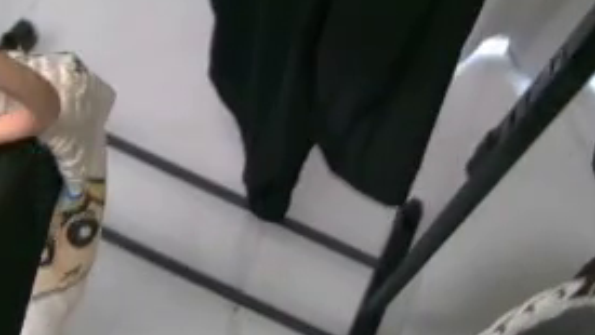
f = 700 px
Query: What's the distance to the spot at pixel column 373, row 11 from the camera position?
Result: 342 mm.
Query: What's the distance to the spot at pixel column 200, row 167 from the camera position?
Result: 1137 mm.
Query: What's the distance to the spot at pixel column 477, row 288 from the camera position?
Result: 1131 mm.
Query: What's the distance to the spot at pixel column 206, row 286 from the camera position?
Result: 1054 mm.
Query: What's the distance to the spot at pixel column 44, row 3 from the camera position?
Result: 1221 mm.
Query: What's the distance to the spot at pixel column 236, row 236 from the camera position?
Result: 1096 mm.
